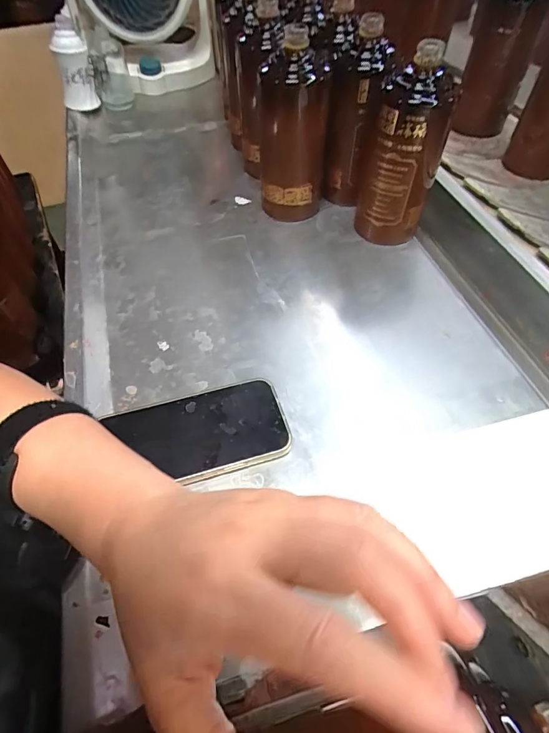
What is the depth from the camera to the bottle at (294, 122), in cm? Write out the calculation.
Edges: (294, 24), (294, 221)
True span parallel to the image plane ≈ 24.3 cm
Span in pixels = 221 - 24 = 197 px
Focal length ≈ 400 px
Depth = focal length · true span / span in pixels = 400 · 24.3 / 197 = 49.3 cm
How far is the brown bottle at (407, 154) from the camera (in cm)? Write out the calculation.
Edges: (435, 38), (381, 245)
True span parallel to the image plane ≈ 24.2 cm
Span in pixels = √((435 - 381)² + (245 - 38)²) = 214 px
Depth = focal length · true span / span in pixels = 400 · 24.2 / 214 = 45.2 cm
